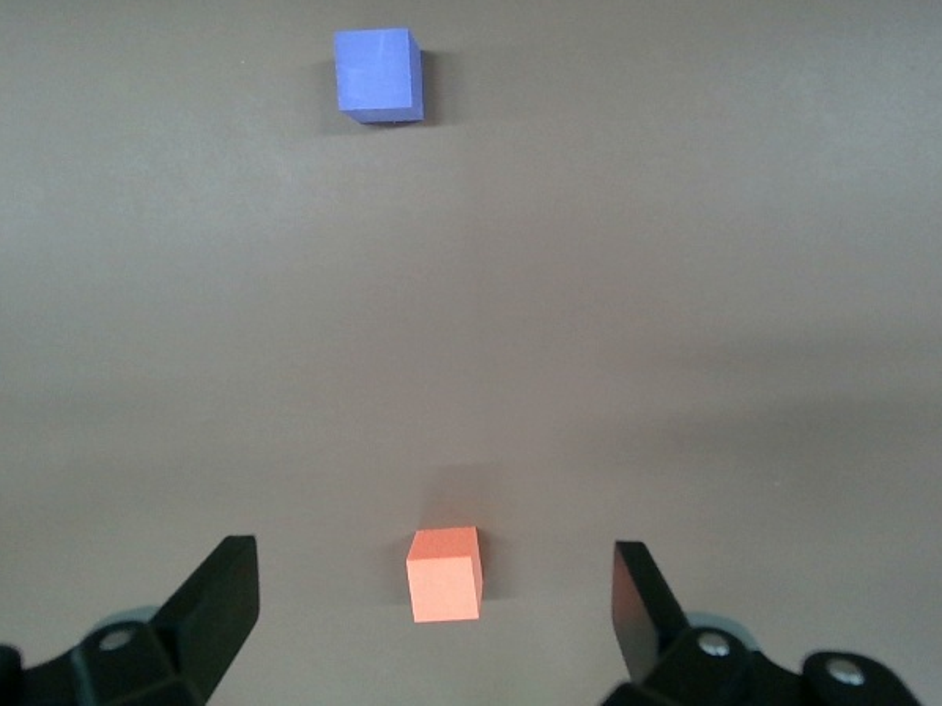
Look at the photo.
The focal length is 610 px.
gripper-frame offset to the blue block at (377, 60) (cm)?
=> 6.8 left / 23.3 up / 34.3 forward
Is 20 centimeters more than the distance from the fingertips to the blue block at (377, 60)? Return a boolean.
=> False
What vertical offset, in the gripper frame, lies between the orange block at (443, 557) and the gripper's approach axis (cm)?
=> 19.2 down
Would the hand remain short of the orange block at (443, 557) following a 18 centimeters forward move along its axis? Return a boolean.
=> True
